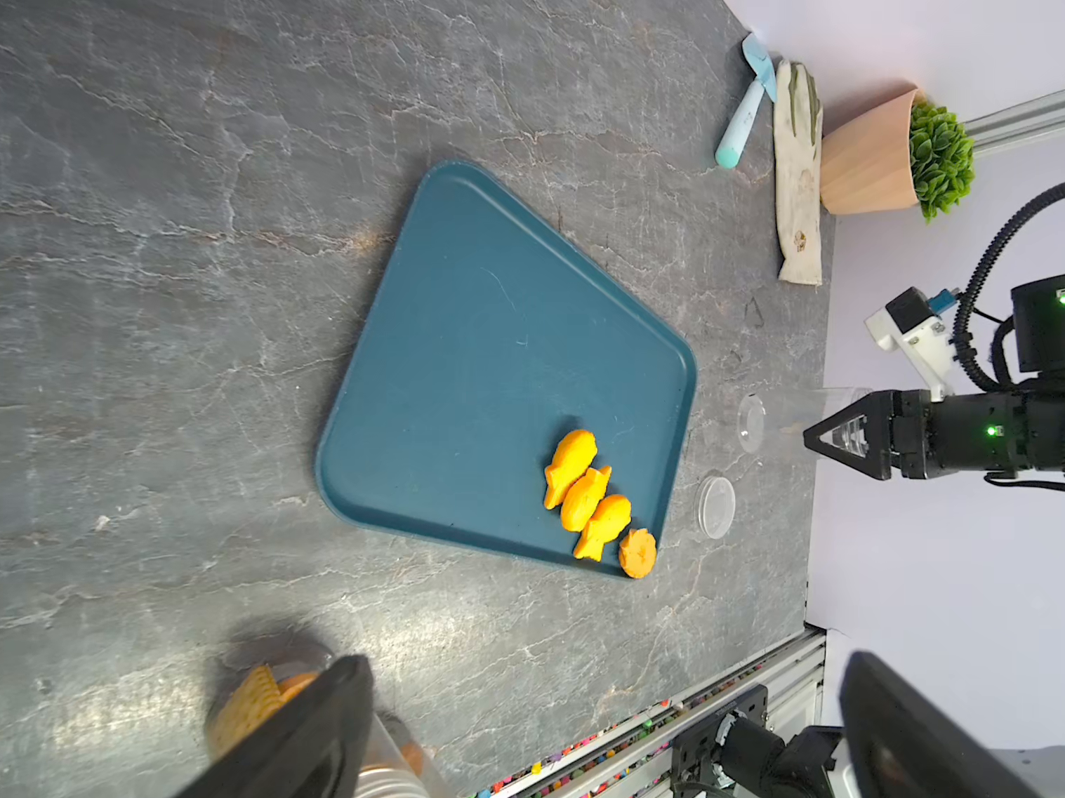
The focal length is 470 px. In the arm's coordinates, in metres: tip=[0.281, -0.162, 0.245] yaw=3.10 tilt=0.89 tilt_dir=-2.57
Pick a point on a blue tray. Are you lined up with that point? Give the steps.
Blue tray: at (507, 349)
Going straight down, the gripper lands at: (299, 515)
Offset right in the image ≈ 0.126 m
Offset up in the image ≈ 0.094 m
Image right, in the arm's axes = (cos(yaw), sin(yaw)) = (cos(3.10), sin(3.10)) = (-0.999, 0.042)
Image up, in the arm's axes = (-sin(yaw), cos(yaw)) = (-0.042, -0.999)
Move = offset right × image right + offset up × image up = 0.126 × (-0.999, 0.042) + 0.094 × (-0.042, -0.999) = (-0.130, -0.089) m
Goal = tip + move = (0.281, -0.162) + (-0.130, -0.089) = (0.151, -0.251) m
Length of the move = √((-0.130)² + (-0.089)²) = 0.158 m
Lined up (within 0.02 m)? 0.158 ≥ 0.02, so no
